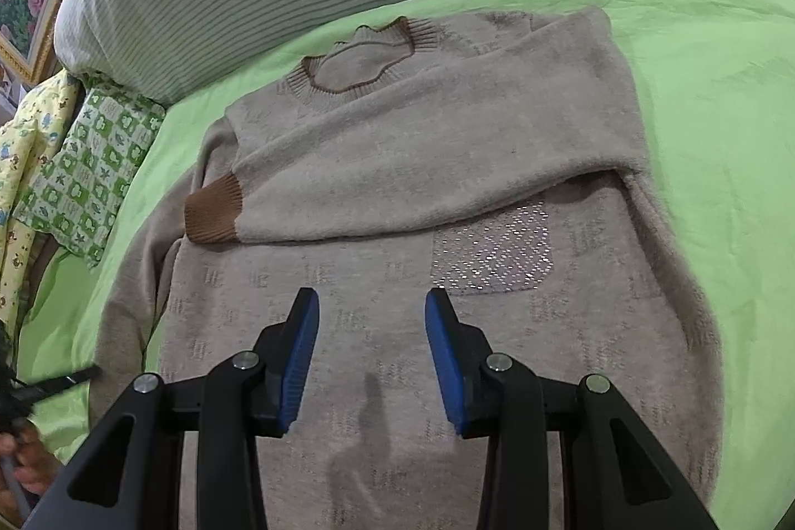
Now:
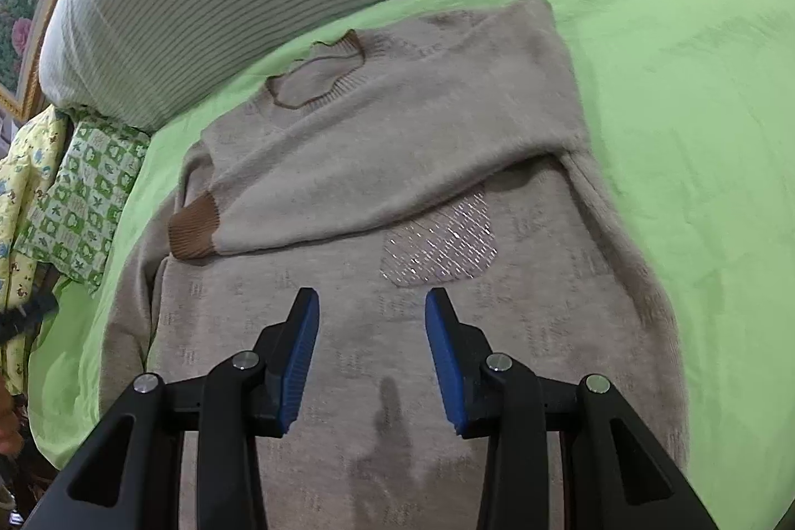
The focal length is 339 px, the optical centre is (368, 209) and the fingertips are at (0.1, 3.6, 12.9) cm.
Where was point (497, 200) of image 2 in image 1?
[555, 212]
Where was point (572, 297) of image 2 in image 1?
[628, 317]
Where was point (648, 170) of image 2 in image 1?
[700, 197]
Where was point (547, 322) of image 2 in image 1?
[603, 341]
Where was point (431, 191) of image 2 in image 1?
[490, 196]
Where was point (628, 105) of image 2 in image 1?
[683, 131]
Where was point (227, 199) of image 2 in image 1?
[253, 182]
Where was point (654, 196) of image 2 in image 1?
[703, 223]
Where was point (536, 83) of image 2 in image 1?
[599, 96]
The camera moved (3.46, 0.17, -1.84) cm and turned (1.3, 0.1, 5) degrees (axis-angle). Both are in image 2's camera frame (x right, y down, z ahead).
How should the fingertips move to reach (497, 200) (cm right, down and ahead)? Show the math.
In image 1: (555, 212)
Lens distortion: too large to triangulate
Estimated depth ≈ 20.8 cm
Right of the camera ≈ 8.3 cm
Down from the camera ≈ -0.5 cm
Offset = (right, down, depth) − fingertips = (8.3, -0.5, 20.8) − (0.1, 3.6, 12.9) = (8.2, -4.1, 7.9) cm
Would the fingertips close on that exact spot? no
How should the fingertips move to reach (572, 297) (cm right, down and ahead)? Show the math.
In image 1: (628, 317)
Lens distortion: too large to triangulate
Estimated depth ≈ 15.0 cm
Right of the camera ≈ 10.7 cm
Down from the camera ≈ 4.6 cm
Offset = (right, down, depth) − fingertips = (10.7, 4.6, 15.0) − (0.1, 3.6, 12.9) = (10.6, 1.0, 2.1) cm
Would the fingertips close on that exact spot? no
